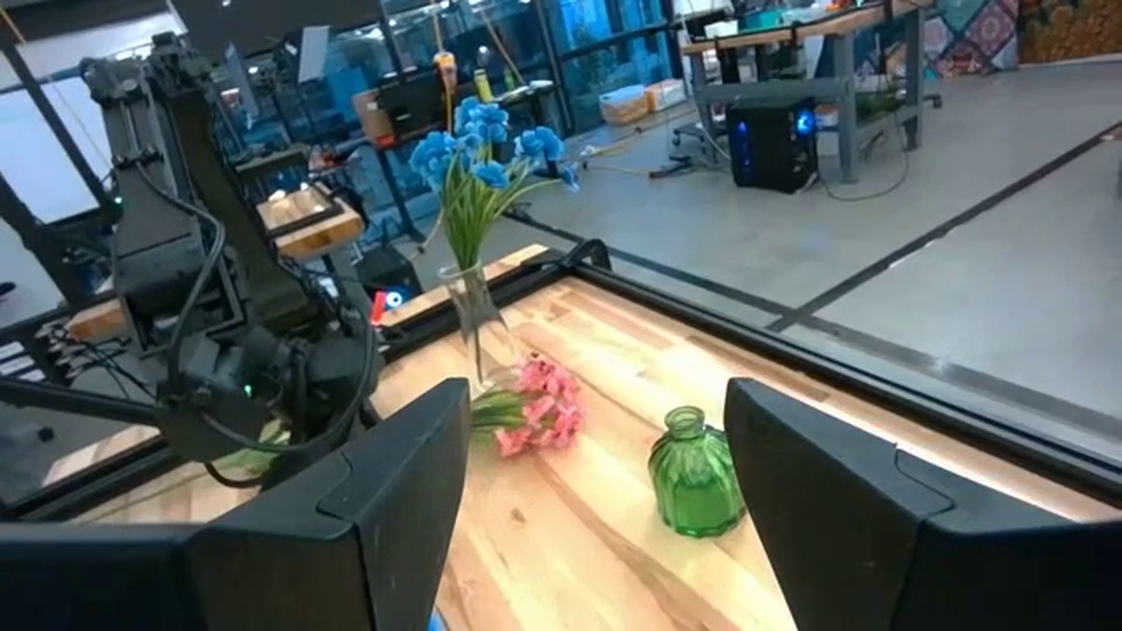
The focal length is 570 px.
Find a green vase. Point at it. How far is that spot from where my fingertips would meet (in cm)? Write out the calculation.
Where the fingertips would meet: pixel (613, 407), depth ≈ 10.9 cm
Green vase: pixel (703, 509), depth ≈ 37.0 cm
Ahead = object depth - fingertip depth = 37.0 - 10.9 = 26.1 cm
Right of the fingertips ≈ 8.4 cm
Down from the fingertips ≈ 11.1 cm
Total distance = √(ahead² + right² + down²) = √(26.1² + 8.4² + 11.1²) = 29.6 cm
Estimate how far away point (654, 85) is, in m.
5.052
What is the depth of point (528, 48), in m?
4.466
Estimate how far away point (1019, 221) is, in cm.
231.4
